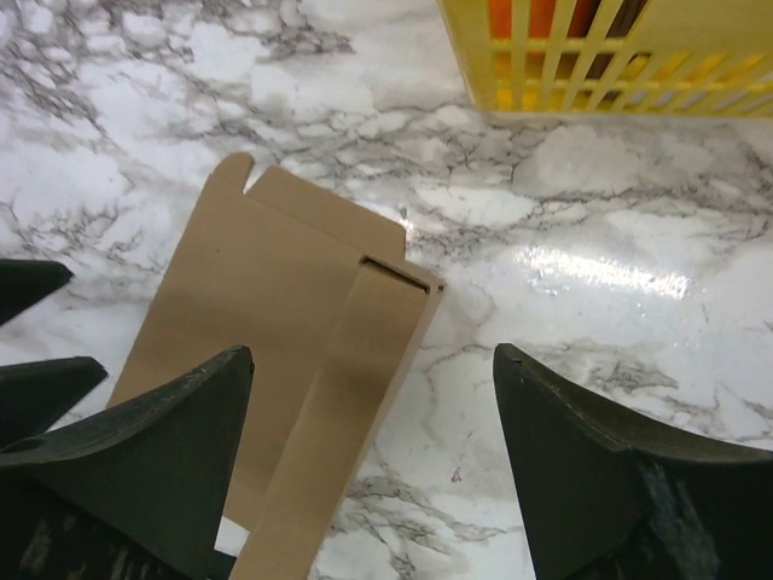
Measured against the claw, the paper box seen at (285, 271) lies left.
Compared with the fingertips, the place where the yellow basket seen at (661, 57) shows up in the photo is higher.
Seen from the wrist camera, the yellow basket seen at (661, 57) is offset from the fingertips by 12 cm right.
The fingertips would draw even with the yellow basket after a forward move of 13 cm.
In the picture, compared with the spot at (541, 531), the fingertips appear higher.
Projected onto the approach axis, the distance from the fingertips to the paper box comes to 15 cm.
